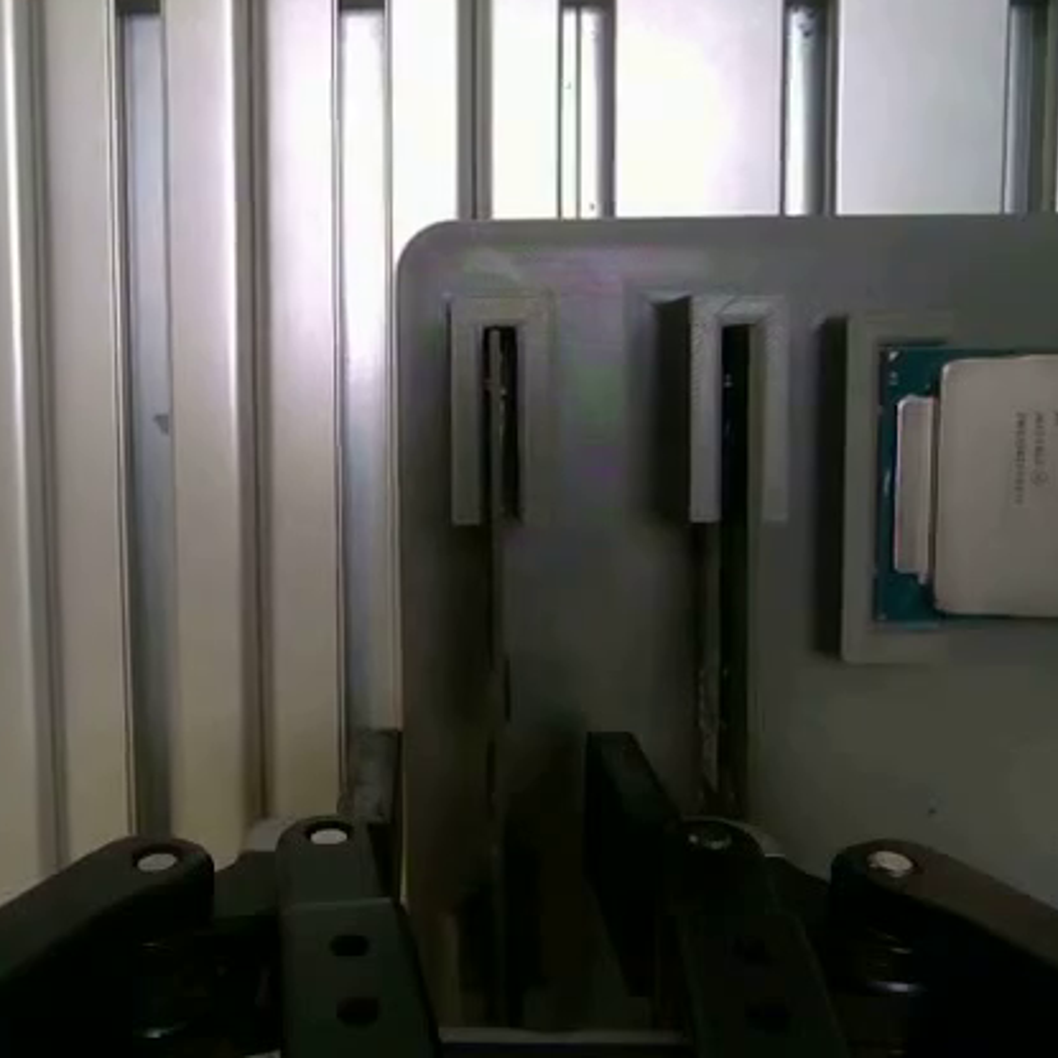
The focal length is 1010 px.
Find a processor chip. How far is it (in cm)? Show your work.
Pixel: (1056, 444)
Endpoints: (1052, 355), (1052, 615)
Size in pixels = 615 - 355 = 260 px
Physical size ≈ 4.2 cm
Depth = focal length * physical size / size in pixels = 1010 * 4.2 / 260 = 16.3 cm
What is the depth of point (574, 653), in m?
0.177
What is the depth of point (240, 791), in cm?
19.0
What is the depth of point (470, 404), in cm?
15.5
